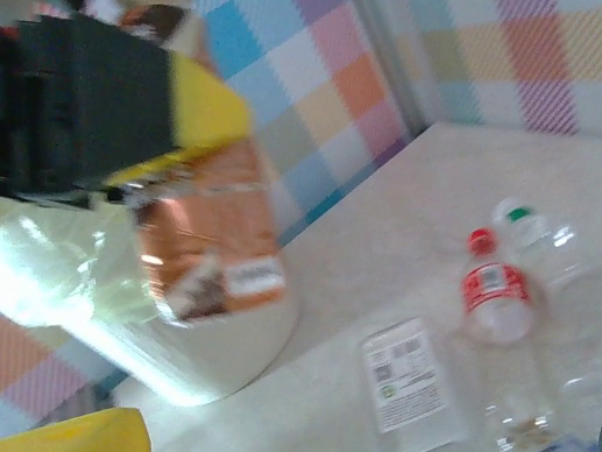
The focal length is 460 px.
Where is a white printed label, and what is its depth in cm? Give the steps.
Position in the image: (405, 383)
Edge pixels: (373, 393), (436, 371)
Size in the image = √((436 − 373)² + (393 − 371)²) = 67 px
Real size ≈ 5.7 cm
Depth = focal length × real size ÷ size in the image = 460 × 5.7 ÷ 67 = 39.1 cm
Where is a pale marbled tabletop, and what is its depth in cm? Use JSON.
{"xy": [349, 267], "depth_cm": 63.6}
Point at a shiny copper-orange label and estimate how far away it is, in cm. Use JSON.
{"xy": [210, 238], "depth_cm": 19.2}
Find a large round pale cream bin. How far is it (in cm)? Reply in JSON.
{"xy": [221, 354], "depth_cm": 50.0}
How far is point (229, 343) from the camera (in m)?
0.500
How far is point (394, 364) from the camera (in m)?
0.409
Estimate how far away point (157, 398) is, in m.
0.602
